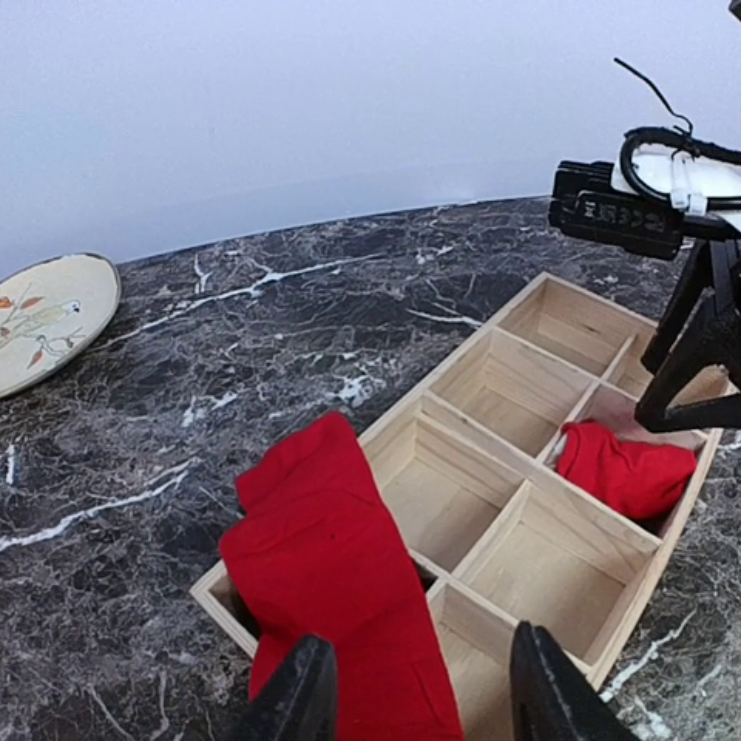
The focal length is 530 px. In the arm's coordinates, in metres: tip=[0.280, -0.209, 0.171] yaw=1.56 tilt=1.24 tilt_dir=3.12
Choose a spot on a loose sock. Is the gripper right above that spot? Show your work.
Loose sock: at (332, 571)
Spot straight below the gripper: (412, 728)
Error right in the picture ≈ -0.034 m
Error up in the picture ≈ 0.067 m
Picture right, in the arm's axes = (cos(yaw), sin(yaw)) = (cos(1.56), sin(1.56)) = (0.011, 1.000)
Picture up, in the arm's axes = (-sin(yaw), cos(yaw)) = (-1.000, 0.011)
Move = error right * picture right + error up * picture up = -0.034 * (0.011, 1.000) + 0.067 * (-1.000, 0.011) = (-0.067, -0.033) m
New position = tip + move = (0.280, -0.209) + (-0.067, -0.033) = (0.213, -0.242) m
Distance to move = sqrt((-0.067)^2 + (-0.033)^2) = 0.075 m
Lined up (within 0.02 m)? 0.075 >= 0.02, so no
